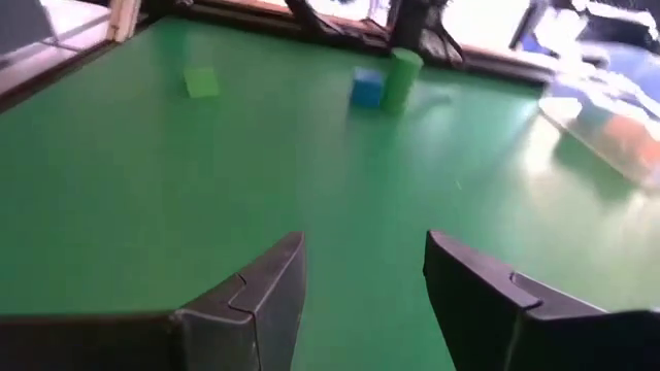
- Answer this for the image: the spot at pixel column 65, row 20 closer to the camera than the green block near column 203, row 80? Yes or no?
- No.
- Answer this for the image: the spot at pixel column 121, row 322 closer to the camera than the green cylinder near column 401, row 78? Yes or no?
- Yes.
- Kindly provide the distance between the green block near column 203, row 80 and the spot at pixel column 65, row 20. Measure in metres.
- Straight line: 0.242 metres.
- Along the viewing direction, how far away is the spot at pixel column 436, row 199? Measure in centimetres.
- Roughly 27.8 centimetres from the viewpoint.
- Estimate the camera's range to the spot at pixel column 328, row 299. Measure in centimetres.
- Somewhere near 19.5 centimetres.
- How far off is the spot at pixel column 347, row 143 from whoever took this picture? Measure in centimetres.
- Somewhere near 31.7 centimetres.
